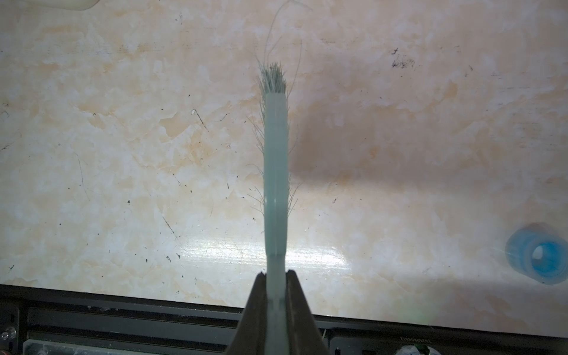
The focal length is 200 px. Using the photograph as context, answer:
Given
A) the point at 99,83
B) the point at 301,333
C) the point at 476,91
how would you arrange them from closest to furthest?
1. the point at 301,333
2. the point at 476,91
3. the point at 99,83

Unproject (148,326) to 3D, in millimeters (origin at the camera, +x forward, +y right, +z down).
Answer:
(262, -178, 184)

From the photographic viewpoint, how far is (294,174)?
25.3 centimetres

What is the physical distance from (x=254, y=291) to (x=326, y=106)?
0.725 feet

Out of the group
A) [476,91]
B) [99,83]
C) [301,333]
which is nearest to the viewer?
[301,333]

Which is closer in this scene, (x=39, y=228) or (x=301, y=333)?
(x=301, y=333)

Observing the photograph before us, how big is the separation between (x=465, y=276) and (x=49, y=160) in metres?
0.558

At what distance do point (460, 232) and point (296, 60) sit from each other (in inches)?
10.85

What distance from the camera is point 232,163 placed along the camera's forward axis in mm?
256

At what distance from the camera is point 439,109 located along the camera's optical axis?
0.244m

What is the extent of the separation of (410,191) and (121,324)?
40.5cm

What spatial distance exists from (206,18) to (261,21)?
7.5 cm

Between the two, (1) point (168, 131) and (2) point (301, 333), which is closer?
(2) point (301, 333)

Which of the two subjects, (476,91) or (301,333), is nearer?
(301,333)

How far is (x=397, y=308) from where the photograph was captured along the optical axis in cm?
25.0

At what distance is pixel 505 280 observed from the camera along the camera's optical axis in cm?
24.5

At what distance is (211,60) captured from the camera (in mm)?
255

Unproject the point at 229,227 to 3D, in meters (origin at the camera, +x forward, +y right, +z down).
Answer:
(0.257, -0.071, 0.059)

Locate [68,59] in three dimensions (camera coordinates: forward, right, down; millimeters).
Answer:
(264, -309, -158)

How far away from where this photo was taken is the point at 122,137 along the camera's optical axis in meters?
0.262

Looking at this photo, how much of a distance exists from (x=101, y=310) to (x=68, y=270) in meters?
0.069

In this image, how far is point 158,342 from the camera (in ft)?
0.864

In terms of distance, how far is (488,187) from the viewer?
243mm
